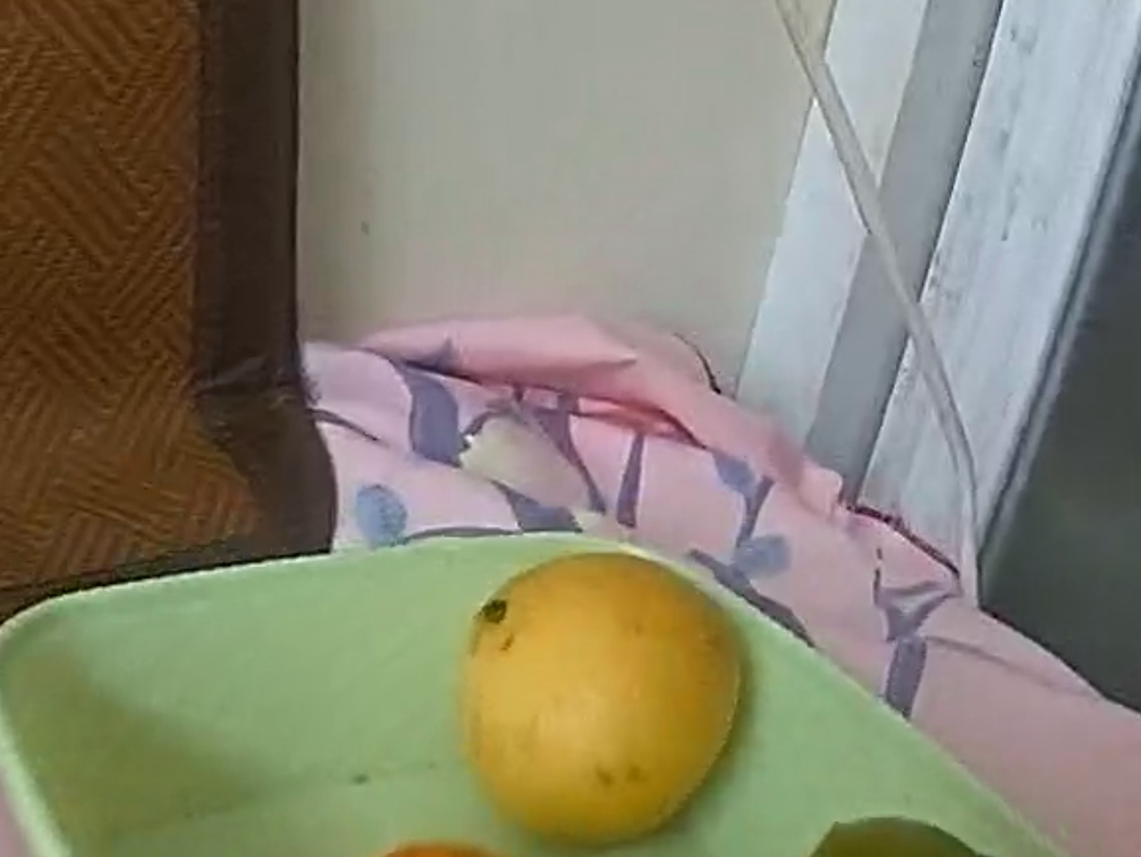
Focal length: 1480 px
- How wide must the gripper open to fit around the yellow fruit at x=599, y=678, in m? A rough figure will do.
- 0.06m
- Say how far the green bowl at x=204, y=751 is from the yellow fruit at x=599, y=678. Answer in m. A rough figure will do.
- 0.09m
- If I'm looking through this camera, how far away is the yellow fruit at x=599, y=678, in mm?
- 299mm
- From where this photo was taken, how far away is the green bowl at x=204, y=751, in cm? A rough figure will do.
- 32cm
